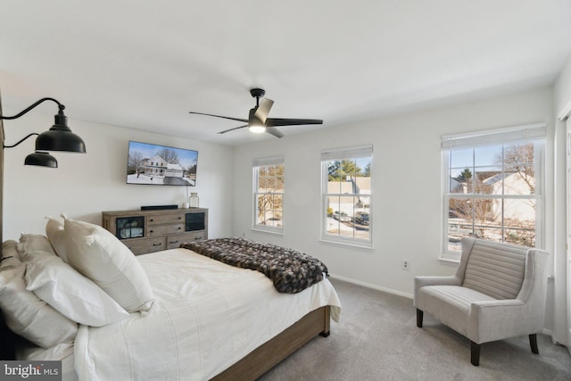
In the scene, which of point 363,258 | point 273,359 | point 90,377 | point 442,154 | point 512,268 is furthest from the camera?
point 363,258

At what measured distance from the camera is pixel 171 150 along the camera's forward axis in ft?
15.0

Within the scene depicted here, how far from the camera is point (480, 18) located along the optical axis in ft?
5.10

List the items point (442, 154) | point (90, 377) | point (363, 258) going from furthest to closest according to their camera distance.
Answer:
point (363, 258) → point (442, 154) → point (90, 377)

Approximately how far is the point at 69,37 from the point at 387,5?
2.15 meters

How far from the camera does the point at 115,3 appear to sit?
1450mm

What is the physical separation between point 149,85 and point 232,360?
8.45ft

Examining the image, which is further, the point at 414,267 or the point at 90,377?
the point at 414,267

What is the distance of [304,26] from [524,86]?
241 cm

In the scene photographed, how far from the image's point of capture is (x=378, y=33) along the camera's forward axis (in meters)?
1.70

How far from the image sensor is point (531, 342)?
2.15 metres

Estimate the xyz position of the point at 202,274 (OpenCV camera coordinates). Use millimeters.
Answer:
(-677, 688, 2047)

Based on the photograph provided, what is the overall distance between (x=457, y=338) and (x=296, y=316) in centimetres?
158

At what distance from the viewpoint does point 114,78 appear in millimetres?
2369

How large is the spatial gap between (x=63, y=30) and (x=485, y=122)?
3941 mm

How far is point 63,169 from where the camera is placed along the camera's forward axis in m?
3.65

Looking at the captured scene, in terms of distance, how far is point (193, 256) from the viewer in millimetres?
2613

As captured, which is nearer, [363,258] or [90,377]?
[90,377]

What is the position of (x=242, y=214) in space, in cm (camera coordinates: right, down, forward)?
(-97, 54, 559)

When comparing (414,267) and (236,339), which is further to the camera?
(414,267)

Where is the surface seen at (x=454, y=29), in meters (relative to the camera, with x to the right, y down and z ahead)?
(1.12, -1.07, 1.66)

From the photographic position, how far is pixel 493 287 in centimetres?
238

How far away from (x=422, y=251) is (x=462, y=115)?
67.8 inches
